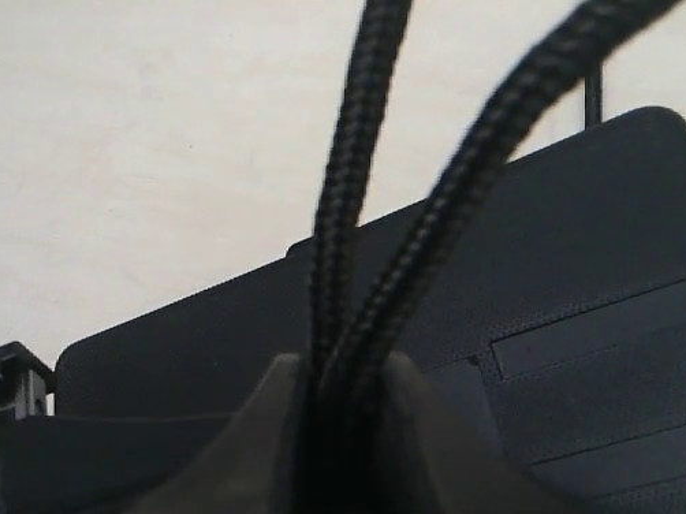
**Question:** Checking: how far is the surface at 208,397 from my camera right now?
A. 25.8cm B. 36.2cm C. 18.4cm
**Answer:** A. 25.8cm

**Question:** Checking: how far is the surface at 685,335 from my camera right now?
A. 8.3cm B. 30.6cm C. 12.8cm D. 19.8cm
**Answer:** D. 19.8cm

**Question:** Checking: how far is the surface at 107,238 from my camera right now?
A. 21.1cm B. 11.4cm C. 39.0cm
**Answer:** C. 39.0cm

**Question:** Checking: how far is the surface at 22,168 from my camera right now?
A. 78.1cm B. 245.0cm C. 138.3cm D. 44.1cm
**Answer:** D. 44.1cm

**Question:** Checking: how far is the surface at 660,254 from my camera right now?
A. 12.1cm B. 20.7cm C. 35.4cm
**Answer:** B. 20.7cm

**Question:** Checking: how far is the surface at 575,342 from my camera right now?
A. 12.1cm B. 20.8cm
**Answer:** B. 20.8cm

